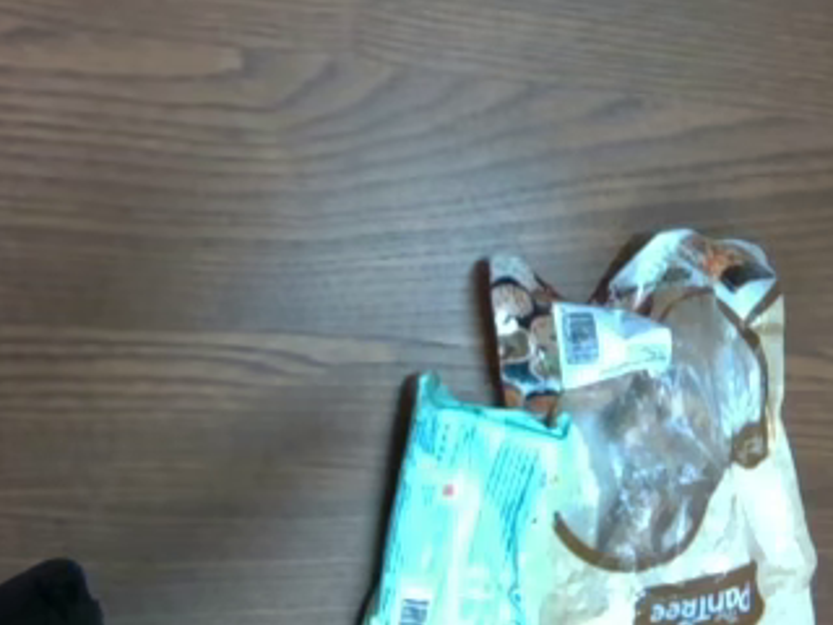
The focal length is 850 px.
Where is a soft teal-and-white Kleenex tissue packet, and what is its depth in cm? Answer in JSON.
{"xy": [464, 569], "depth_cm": 36.2}
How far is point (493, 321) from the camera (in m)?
0.377
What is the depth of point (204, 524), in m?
0.357
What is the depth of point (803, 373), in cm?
43.6
